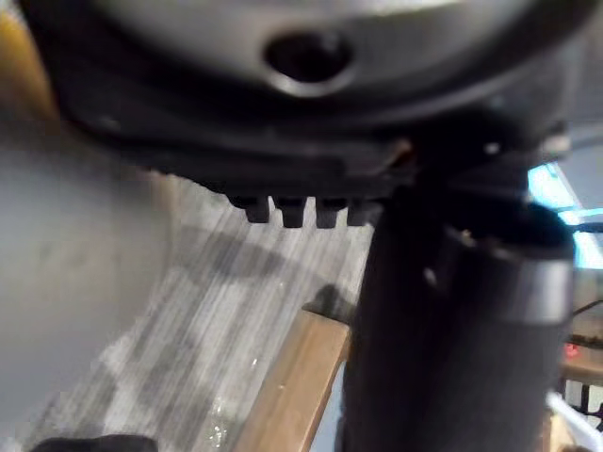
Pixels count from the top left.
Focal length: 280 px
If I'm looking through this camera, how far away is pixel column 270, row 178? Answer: 7.1 cm.
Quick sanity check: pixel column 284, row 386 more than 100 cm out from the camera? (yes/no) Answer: No.
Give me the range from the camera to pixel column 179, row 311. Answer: 58.5 cm.
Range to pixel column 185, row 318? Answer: 59.1 cm.
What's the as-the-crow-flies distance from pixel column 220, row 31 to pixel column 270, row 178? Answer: 3.5 cm.
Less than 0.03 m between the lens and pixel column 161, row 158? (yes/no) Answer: No.
